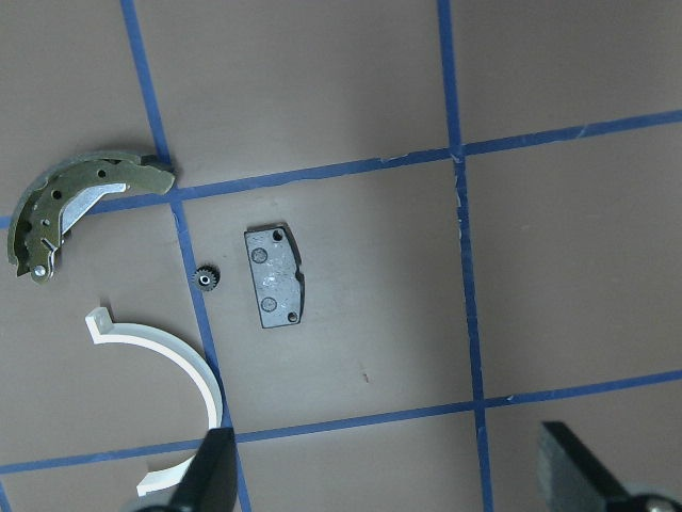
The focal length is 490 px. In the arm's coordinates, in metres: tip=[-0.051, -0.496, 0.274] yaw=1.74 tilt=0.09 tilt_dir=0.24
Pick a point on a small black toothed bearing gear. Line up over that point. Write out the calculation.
Small black toothed bearing gear: pixel (207, 276)
Going straight down, the gripper lands at: (357, 259)
Offset right in the image ≈ -0.129 m
Offset up in the image ≈ -0.009 m
Image right, in the arm's axes = (cos(yaw), sin(yaw)) = (cos(1.74), sin(1.74)) = (-0.168, 0.986)
Image up, in the arm's axes = (-sin(yaw), cos(yaw)) = (-0.986, -0.168)
Move = offset right * image right + offset up * image up = -0.129 * (-0.168, 0.986) + (-0.009) * (-0.986, -0.168) = (0.031, -0.126) m
Goal = tip + move = (-0.051, -0.496) + (0.031, -0.126) = (-0.020, -0.622) m
Distance to move = sqrt(0.031^2 + (-0.126)^2) = 0.130 m
Lined up before the move (within 0.02 m)? 0.130 >= 0.02, so no
